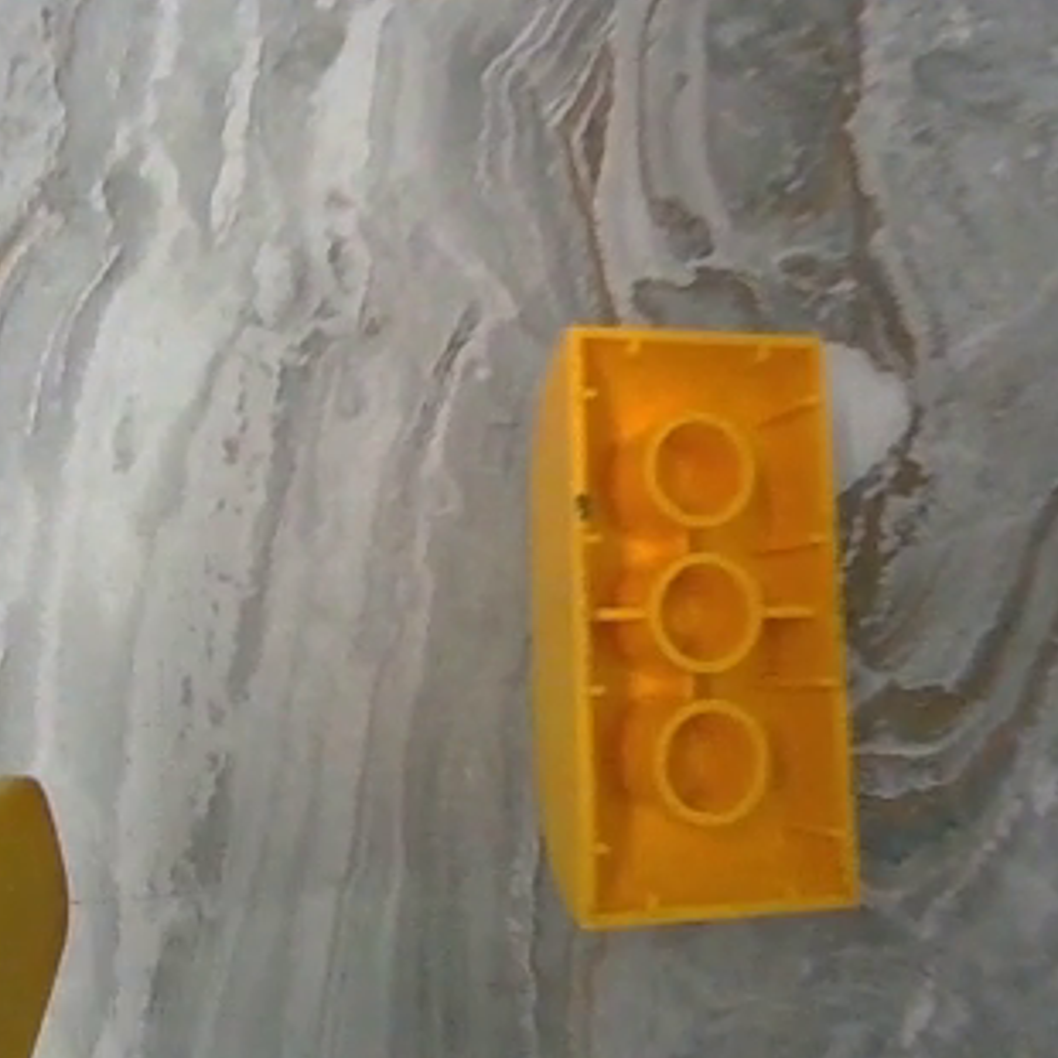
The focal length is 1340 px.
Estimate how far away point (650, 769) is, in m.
0.143
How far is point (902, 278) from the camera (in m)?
0.192
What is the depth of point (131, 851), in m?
0.146
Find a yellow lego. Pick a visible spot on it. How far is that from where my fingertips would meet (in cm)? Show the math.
Where the fingertips would meet: at (592, 837), depth ~ 9.3 cm
Yellow lego: at (691, 691), depth ~ 15.1 cm
Forward = object depth - fingertip depth = 15.1 - 9.3 = 5.8 cm
Right of the fingertips ~ 1.2 cm
Down from the fingertips ~ 0.5 cm
Distance = sqrt(forward**2 + right**2 + down**2) = sqrt(5.8**2 + 1.2**2 + 0.5**2) = 5.9 cm
